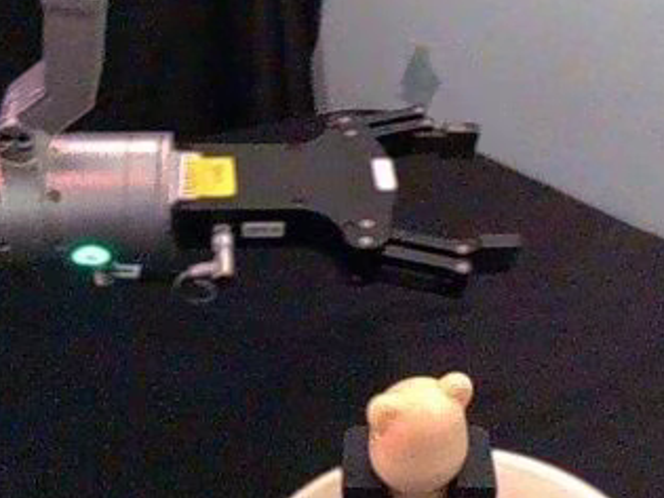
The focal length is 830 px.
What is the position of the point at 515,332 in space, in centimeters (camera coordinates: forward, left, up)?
(49.9, -11.0, -5.0)

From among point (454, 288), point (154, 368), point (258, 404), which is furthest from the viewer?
point (154, 368)

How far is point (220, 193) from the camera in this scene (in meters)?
0.363

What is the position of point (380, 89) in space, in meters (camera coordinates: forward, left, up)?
(0.919, -0.055, 0.179)

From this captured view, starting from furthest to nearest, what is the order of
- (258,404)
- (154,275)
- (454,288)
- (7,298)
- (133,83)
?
(133,83) > (7,298) > (258,404) > (154,275) > (454,288)

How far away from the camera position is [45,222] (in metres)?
0.348

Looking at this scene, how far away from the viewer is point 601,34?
1.994 ft

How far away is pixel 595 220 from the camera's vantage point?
0.629 metres

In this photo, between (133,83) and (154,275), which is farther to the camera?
(133,83)

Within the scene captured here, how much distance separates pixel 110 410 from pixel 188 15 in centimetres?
64.5

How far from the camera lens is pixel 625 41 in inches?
23.24

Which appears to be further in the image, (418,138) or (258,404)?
(258,404)

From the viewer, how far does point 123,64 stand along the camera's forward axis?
95.9cm

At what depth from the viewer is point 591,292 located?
535mm

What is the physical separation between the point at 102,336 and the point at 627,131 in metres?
0.400

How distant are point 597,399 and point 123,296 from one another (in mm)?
297

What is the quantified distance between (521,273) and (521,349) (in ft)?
0.307

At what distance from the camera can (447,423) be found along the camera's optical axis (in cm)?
14.5

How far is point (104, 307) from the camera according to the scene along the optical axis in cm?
53.4

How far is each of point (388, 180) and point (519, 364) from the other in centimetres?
15.6

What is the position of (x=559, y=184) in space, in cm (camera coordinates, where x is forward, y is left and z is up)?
(69.6, -19.4, 5.5)

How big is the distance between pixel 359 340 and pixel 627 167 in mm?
272

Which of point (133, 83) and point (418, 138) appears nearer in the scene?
point (418, 138)
